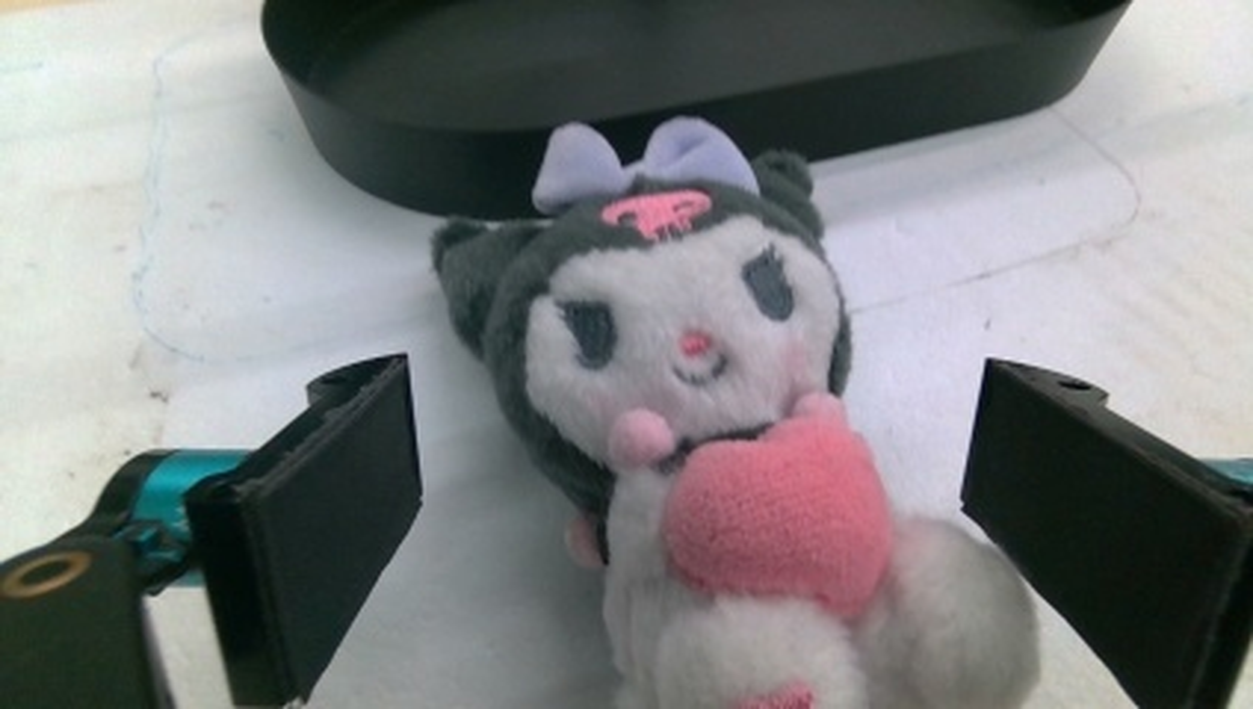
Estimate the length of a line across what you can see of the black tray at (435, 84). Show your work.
Physical span ≈ 22.6 cm
Opposite edges: (299, 109), (1035, 109)
Span in the image = 1035 - 299 = 736 px
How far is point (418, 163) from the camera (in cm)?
16.7
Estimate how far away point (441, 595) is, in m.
0.121
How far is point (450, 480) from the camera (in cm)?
13.5
